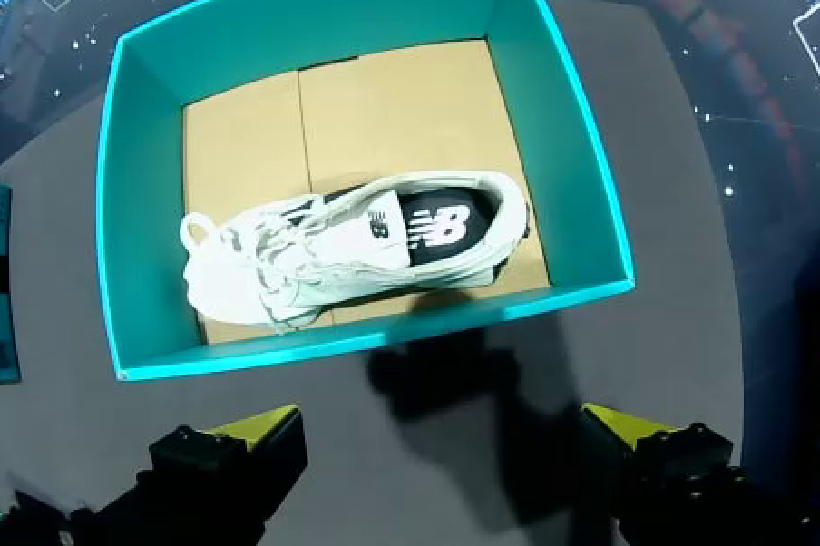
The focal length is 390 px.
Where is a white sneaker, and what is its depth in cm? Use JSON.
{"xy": [427, 229], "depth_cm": 30.6}
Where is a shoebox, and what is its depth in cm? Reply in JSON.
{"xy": [334, 75], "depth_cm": 35.7}
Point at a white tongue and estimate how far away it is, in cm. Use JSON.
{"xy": [370, 238], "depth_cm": 25.3}
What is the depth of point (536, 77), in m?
0.288
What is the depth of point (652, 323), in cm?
38.2
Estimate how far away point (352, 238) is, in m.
0.255
